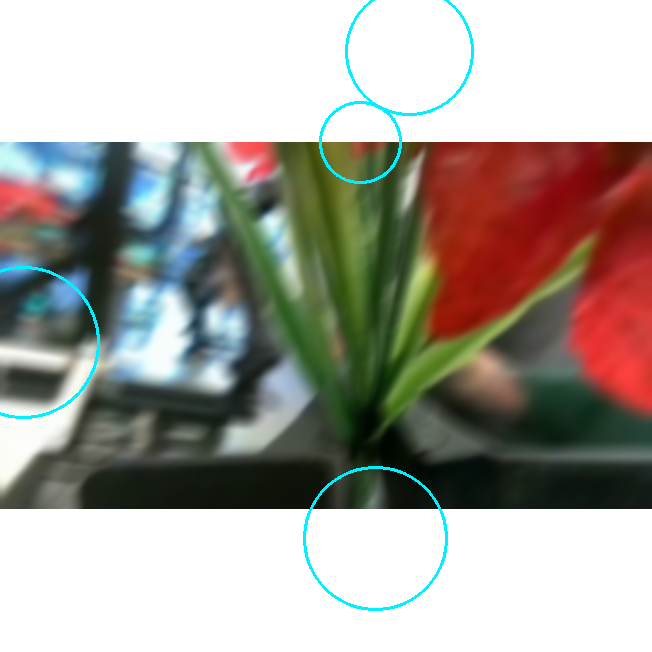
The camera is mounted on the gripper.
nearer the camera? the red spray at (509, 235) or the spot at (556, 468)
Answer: Looking at the red spray at (509, 235) and the spot at (556, 468), the camera sits closer to the spot at (556, 468).
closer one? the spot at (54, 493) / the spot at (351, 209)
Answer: Between the spot at (351, 209) and the spot at (54, 493), the nearer to the camera turns out to be the spot at (351, 209).
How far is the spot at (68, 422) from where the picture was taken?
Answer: The camera sees the spot at (68, 422) at a depth of 42.6 cm.
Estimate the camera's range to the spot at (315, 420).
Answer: The depth of the spot at (315, 420) is 7.0 cm.
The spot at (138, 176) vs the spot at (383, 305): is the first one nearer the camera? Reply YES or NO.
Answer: NO
